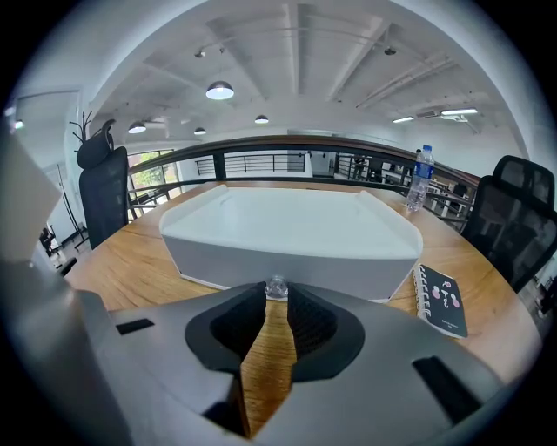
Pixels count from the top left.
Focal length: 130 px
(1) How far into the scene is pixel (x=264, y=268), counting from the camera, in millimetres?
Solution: Roughly 110 millimetres.
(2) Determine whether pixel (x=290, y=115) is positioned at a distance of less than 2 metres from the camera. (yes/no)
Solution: no
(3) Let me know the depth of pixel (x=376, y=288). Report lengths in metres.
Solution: 0.109 metres from the camera.
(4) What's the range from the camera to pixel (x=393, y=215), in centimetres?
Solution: Around 11.1 centimetres.
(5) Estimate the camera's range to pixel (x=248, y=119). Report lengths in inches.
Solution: That's 189.7 inches.
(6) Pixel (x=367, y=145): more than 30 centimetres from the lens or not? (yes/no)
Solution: yes
